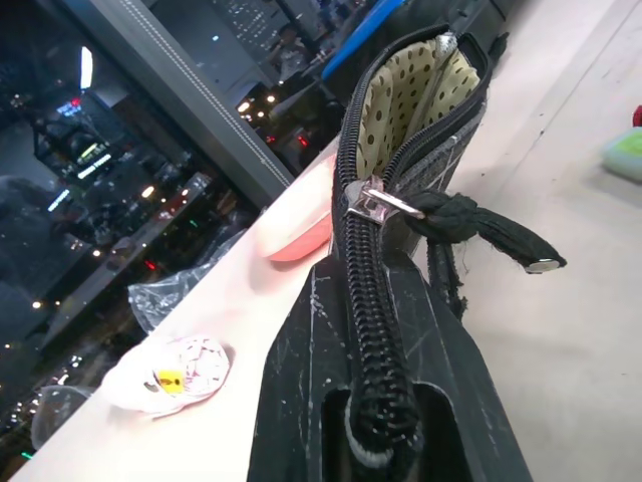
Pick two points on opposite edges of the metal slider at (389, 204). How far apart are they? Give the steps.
Physical size ≈ 1.8 cm
Edges: (346, 188), (424, 217)
Apparent size = √((424 - 346)² + (217 - 188)²) = 83 px
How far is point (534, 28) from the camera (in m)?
0.429
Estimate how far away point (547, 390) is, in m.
0.145
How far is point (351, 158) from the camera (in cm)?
10.4
